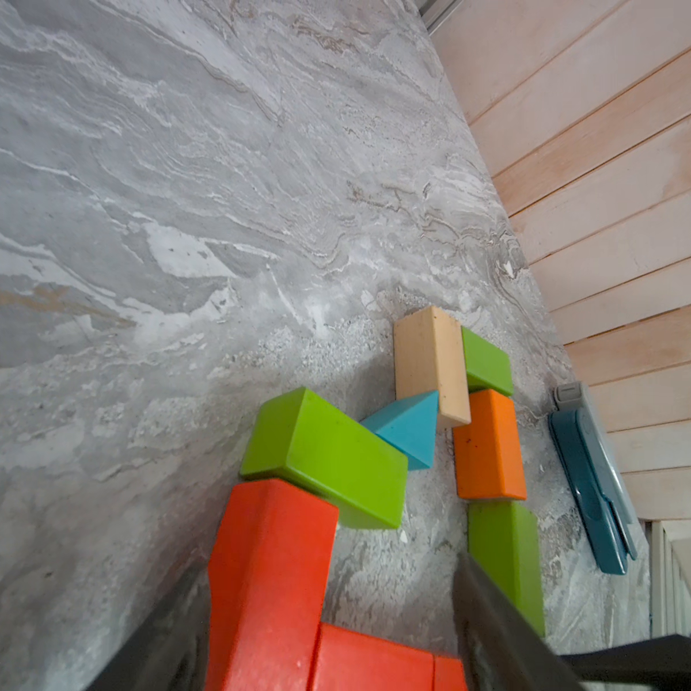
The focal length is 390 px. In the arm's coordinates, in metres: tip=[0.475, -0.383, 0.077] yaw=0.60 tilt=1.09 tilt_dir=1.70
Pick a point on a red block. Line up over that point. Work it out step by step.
Red block: pixel (274, 543)
Spot straight below the gripper: (272, 568)
Gap right in the picture: about 0.001 m
Gap up in the picture: about 0.007 m
Picture right, in the arm's axes = (cos(yaw), sin(yaw)) = (cos(0.60), sin(0.60)) = (0.825, 0.565)
Picture up, in the arm's axes = (-sin(yaw), cos(yaw)) = (-0.565, 0.825)
Move = gap right * picture right + gap up * picture up = 0.001 * (0.825, 0.565) + 0.007 * (-0.565, 0.825) = (-0.003, 0.006) m
Target = tip + move = (0.475, -0.383) + (-0.003, 0.006) = (0.472, -0.377) m
Length of the move = sqrt((-0.003)^2 + 0.006^2) = 0.007 m
Lined up before the move (within 0.02 m)? 0.007 < 0.02, so yes
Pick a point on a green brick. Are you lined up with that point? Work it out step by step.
Green brick: pixel (312, 447)
Spot straight below the gripper: (272, 568)
Gap right in the picture: about 0.013 m
Gap up in the picture: about 0.035 m
Picture right, in the arm's axes = (cos(yaw), sin(yaw)) = (cos(0.60), sin(0.60)) = (0.825, 0.565)
Picture up, in the arm's axes = (-sin(yaw), cos(yaw)) = (-0.565, 0.825)
Move = gap right * picture right + gap up * picture up = 0.013 * (0.825, 0.565) + 0.035 * (-0.565, 0.825) = (-0.009, 0.036) m
Target = tip + move = (0.475, -0.383) + (-0.009, 0.036) = (0.466, -0.347) m
Length of the move = sqrt((-0.009)^2 + 0.036^2) = 0.037 m
Lined up (within 0.02 m)? 0.037 >= 0.02, so no
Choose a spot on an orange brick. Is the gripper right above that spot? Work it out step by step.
Orange brick: pixel (485, 442)
Spot straight below the gripper: (272, 568)
Gap right in the picture: about 0.154 m
Gap up in the picture: about 0.058 m
Picture right, in the arm's axes = (cos(yaw), sin(yaw)) = (cos(0.60), sin(0.60)) = (0.825, 0.565)
Picture up, in the arm's axes = (-sin(yaw), cos(yaw)) = (-0.565, 0.825)
Move = gap right * picture right + gap up * picture up = 0.154 * (0.825, 0.565) + 0.058 * (-0.565, 0.825) = (0.094, 0.135) m
Target = tip + move = (0.475, -0.383) + (0.094, 0.135) = (0.569, -0.248) m
Length of the move = sqrt(0.094^2 + 0.135^2) = 0.165 m
Lined up (within 0.02 m)? 0.165 >= 0.02, so no
